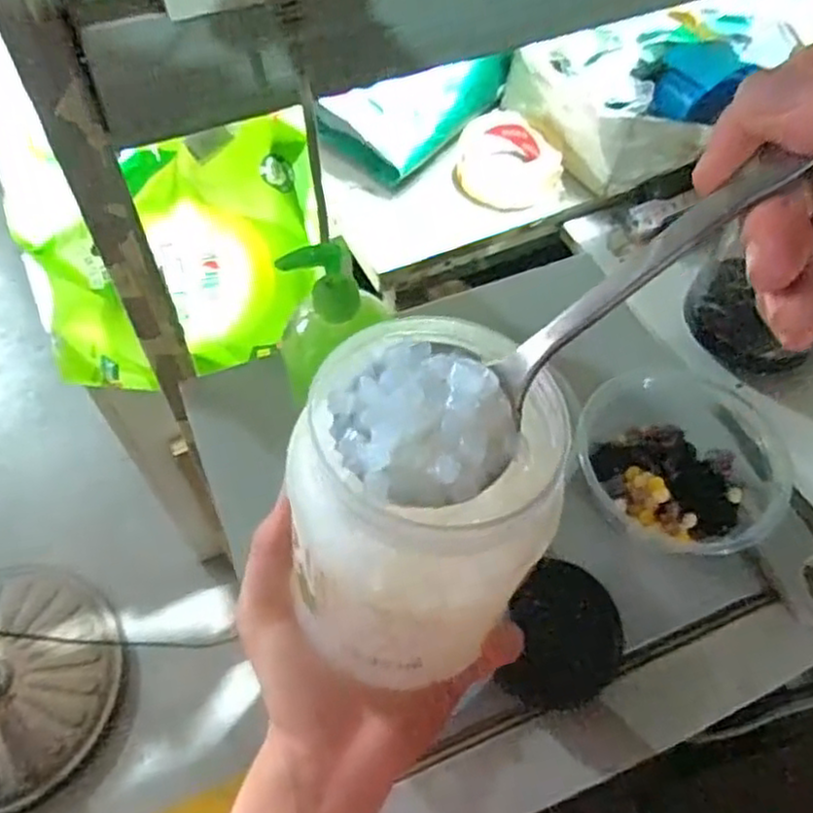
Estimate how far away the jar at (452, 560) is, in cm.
26.7
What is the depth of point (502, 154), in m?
0.771
